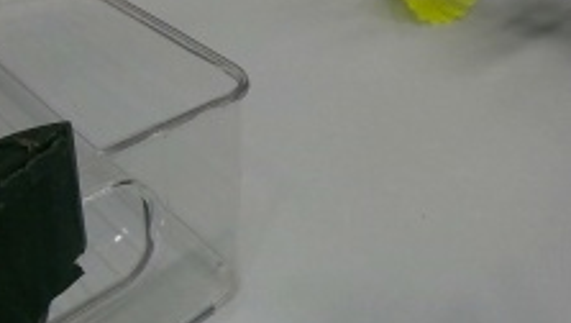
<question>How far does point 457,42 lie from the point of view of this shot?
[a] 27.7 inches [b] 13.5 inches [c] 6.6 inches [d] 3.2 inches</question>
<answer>b</answer>
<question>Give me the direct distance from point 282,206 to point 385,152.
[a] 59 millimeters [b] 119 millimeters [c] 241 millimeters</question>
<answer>a</answer>
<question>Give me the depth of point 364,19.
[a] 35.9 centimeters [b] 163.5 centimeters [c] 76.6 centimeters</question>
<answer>a</answer>
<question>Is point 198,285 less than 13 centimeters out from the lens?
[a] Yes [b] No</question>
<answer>b</answer>
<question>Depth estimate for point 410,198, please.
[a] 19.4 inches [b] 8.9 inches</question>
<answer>b</answer>
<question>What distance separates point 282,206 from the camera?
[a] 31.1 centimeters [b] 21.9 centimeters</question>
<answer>b</answer>
